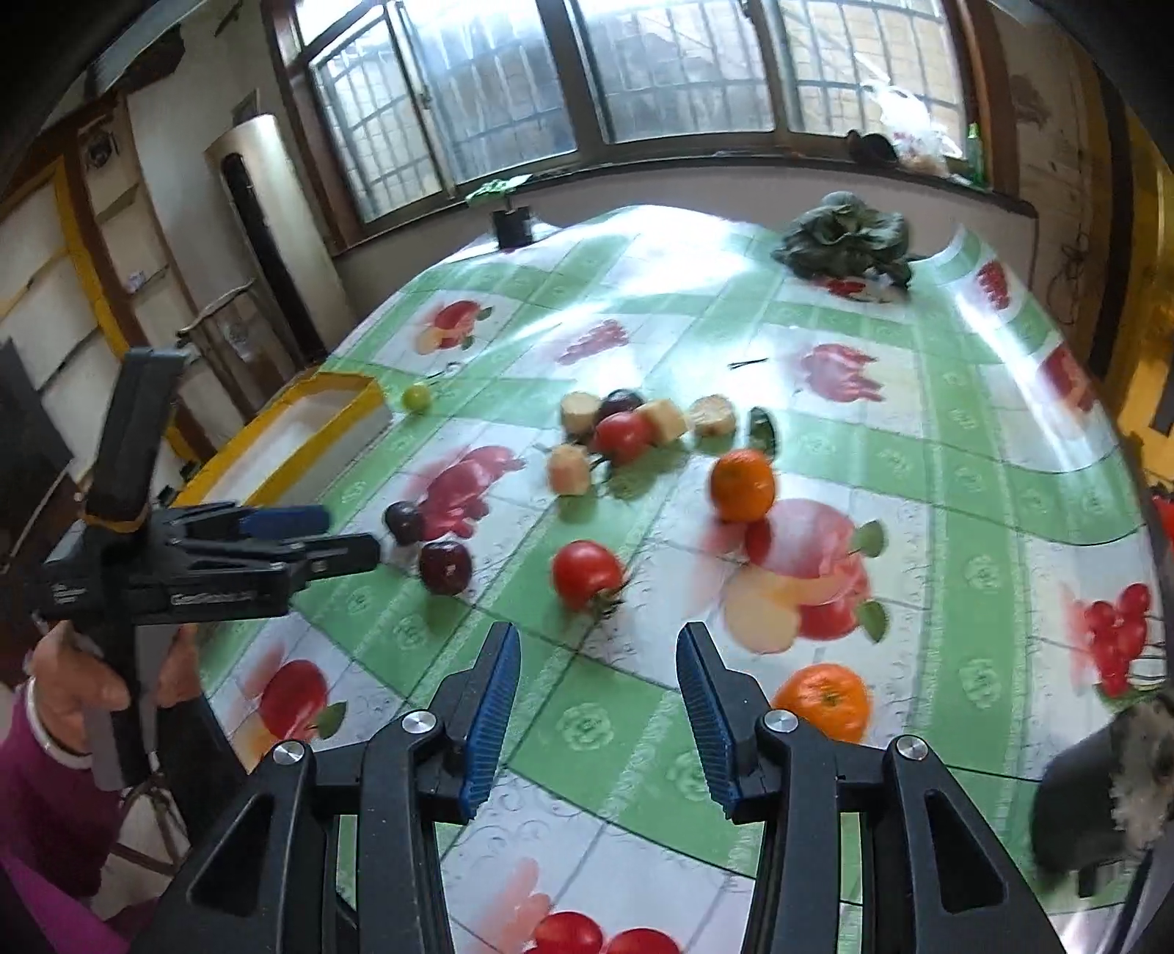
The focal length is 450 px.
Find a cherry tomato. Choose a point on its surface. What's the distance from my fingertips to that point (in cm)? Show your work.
Where the fingertips would meet: pixel (593, 646), depth ≈ 12.9 cm
Cherry tomato: pixel (585, 571), depth ≈ 18.8 cm
Forward = object depth - fingertip depth = 18.8 - 12.9 = 5.9 cm
Right of the fingertips ≈ -0.3 cm
Down from the fingertips ≈ -1.6 cm
Distance = sqrt(forward^2 + right^2 + down^2) = sqrt(5.9^2 + (-0.3)^2 + (-1.6)^2) = 6.1 cm
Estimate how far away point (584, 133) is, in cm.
110.6
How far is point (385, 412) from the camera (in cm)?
37.0
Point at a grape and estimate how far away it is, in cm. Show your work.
Location: (446, 564)
Edges: (445, 541), (445, 594)
Size in the image = 594 - 541 = 53 px
Actual size ≈ 2.7 cm
Distance from the camera = focal length * actual size / size in the image = 450 * 2.7 / 53 = 22.9 cm
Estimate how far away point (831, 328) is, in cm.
33.5
